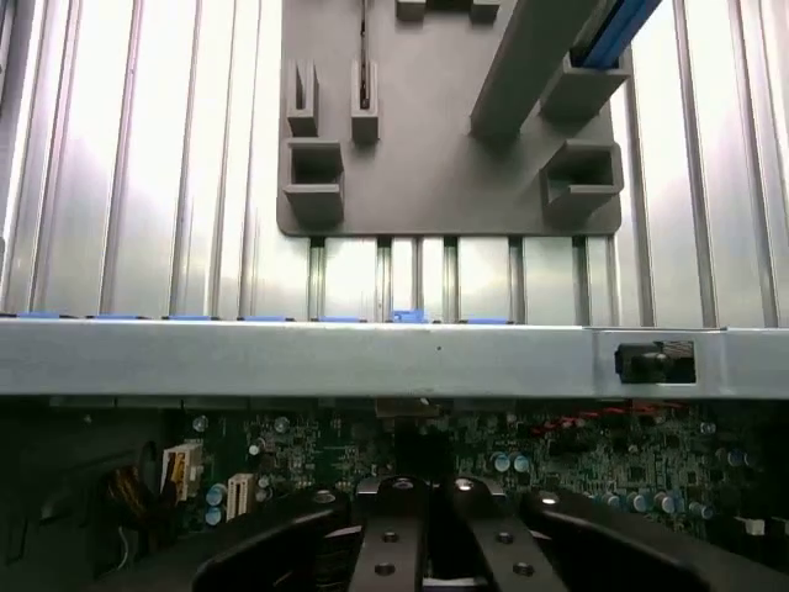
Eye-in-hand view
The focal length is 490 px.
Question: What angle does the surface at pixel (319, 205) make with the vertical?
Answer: 3 deg

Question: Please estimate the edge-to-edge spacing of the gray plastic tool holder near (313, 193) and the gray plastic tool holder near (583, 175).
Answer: 0.115 metres

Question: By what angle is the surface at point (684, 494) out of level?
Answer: 2 deg

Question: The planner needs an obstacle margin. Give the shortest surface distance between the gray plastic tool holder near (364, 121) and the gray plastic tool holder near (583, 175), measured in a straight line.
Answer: 0.099 metres

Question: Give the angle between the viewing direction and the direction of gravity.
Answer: 11 deg

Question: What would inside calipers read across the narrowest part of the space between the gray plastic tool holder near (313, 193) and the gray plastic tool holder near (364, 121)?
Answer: 0.023 metres

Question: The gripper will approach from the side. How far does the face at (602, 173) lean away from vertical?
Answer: 12 deg

